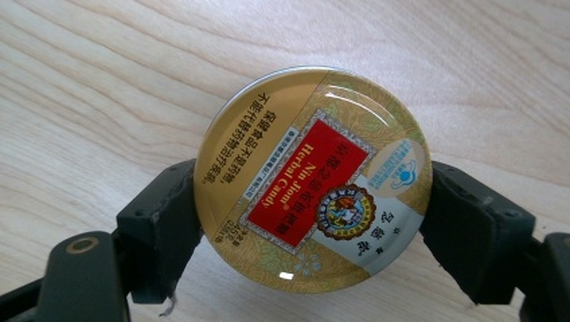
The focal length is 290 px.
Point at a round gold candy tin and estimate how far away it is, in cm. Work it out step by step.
Location: (313, 172)
Edge pixels: (195, 179), (430, 179)
Size in pixels = 430 - 195 = 235 px
Real size ~ 6.6 cm
Depth = focal length * real size / size in pixels = 290 * 6.6 / 235 = 8.1 cm
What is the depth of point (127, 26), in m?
0.104
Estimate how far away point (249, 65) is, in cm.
10.7
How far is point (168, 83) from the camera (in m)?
0.108
